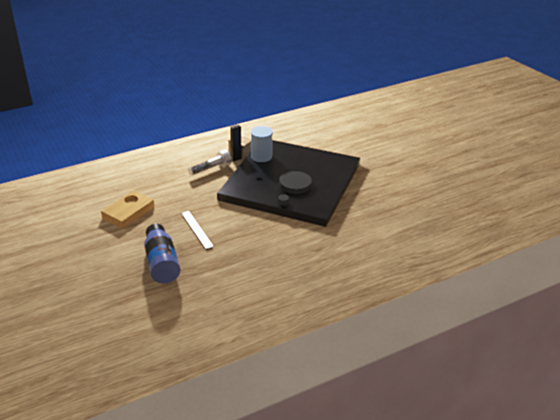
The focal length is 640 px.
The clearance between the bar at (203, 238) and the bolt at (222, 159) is 9.8 cm.
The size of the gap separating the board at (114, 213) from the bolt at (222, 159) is 9.9 cm.
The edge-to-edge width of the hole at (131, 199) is 2.4 cm.
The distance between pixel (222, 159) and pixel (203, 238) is 21.2 cm.
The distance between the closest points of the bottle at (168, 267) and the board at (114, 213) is 5.8 cm.
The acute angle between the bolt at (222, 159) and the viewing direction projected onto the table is 50 deg.
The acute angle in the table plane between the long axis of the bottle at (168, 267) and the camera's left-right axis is 72 deg.
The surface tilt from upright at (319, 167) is 90 deg.
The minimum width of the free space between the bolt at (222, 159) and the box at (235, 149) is 1.2 cm.
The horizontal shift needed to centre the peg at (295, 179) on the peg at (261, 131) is 10.9 cm.
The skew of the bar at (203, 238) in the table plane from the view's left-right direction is 62 deg.
